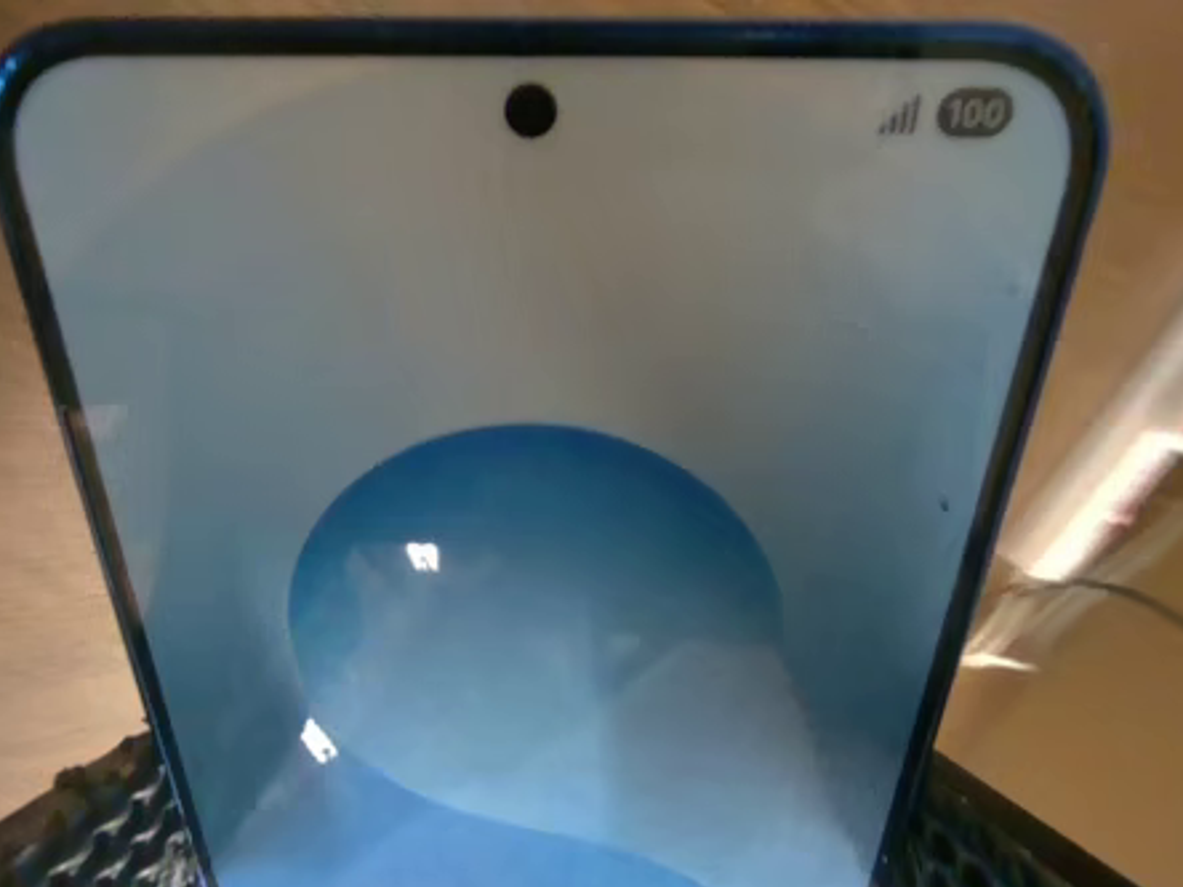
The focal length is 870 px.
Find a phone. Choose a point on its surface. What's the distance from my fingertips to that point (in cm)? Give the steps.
Where the fingertips would meet: pixel (546, 787), depth ≈ 9.5 cm
Phone: pixel (544, 310), depth ≈ 6.4 cm
Forward = object depth - fingertip depth = 6.4 - 9.5 = -3.1 cm
Right of the fingertips ≈ 0.0 cm
Down from the fingertips ≈ -4.6 cm
Distance = sqrt(forward^2 + right^2 + down^2) = sqrt((-3.1)^2 + 0.0^2 + (-4.6)^2) = 5.5 cm
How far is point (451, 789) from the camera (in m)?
0.09
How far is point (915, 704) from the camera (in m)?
0.08
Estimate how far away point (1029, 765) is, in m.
0.87
